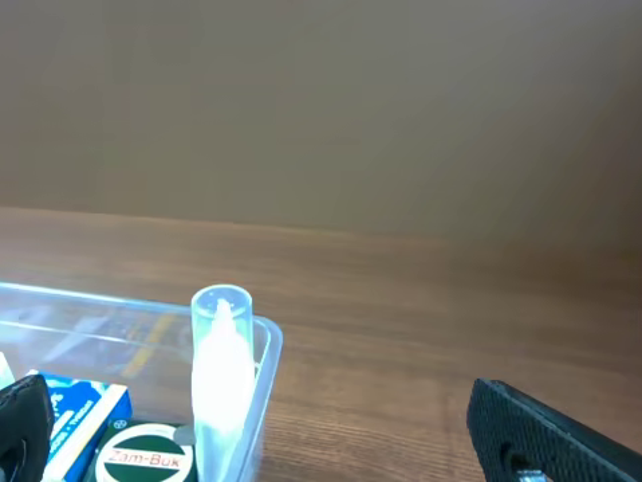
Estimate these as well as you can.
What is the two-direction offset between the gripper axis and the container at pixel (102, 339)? Left: 123 mm / down: 123 mm
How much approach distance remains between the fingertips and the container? 180 mm
